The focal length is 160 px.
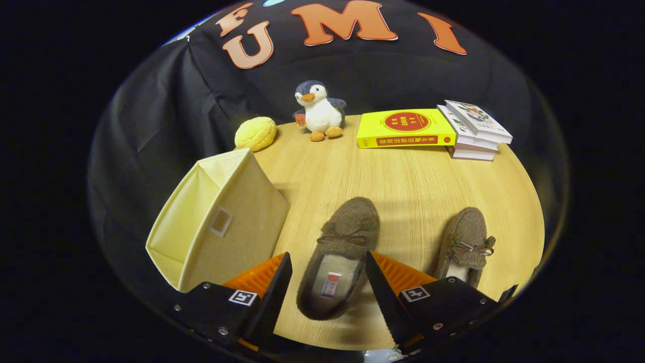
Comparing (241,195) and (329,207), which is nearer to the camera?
(241,195)

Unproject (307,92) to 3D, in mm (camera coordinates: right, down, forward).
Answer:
(-62, -335, 420)

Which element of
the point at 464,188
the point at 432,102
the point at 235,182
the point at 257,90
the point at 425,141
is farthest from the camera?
the point at 257,90

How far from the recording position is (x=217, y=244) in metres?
0.169

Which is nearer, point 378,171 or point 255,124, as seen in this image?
point 378,171

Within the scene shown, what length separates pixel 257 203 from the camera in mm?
262

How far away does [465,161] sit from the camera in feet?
1.051

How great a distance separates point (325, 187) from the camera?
0.385 metres

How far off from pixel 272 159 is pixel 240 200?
13.51 inches

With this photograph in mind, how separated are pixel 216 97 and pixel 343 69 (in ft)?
2.720

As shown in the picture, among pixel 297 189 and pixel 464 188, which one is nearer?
pixel 464 188

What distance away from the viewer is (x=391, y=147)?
42.3 cm

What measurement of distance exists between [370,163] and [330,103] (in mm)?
264

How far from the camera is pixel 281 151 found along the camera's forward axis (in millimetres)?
557

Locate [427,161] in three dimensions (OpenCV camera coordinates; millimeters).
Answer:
(250, -79, 357)

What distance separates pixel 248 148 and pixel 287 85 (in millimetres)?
644

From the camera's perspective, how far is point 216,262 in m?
0.159

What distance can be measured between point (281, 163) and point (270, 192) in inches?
9.05

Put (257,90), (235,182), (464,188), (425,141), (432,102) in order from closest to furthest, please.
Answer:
(235,182) → (464,188) → (425,141) → (432,102) → (257,90)

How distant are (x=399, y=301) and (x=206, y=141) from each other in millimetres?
1241

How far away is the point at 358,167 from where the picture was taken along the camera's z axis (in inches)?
15.93

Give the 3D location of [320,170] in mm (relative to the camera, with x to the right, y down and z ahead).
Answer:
(-18, -55, 433)

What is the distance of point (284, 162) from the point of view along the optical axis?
0.501 metres
